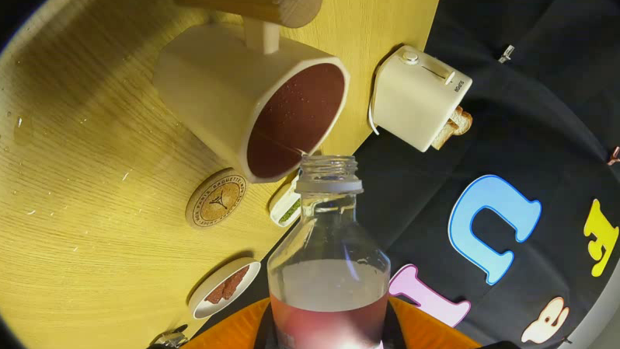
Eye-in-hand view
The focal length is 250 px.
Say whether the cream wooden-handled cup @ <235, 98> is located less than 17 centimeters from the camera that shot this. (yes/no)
Yes.

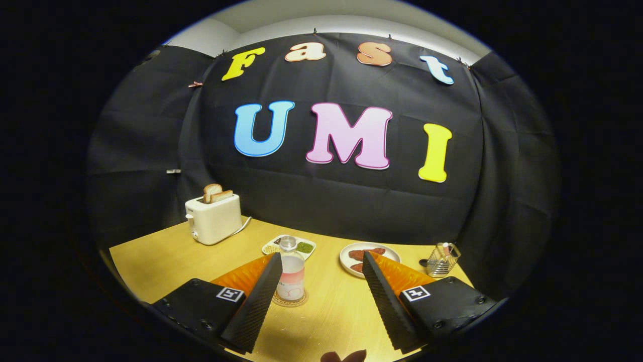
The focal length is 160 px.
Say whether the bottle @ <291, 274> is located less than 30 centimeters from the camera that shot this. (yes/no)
Yes.

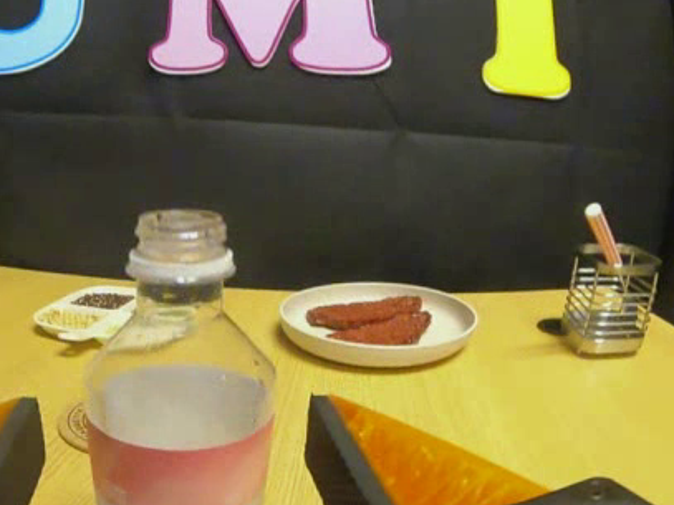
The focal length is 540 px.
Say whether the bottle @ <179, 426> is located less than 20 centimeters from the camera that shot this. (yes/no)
Yes.

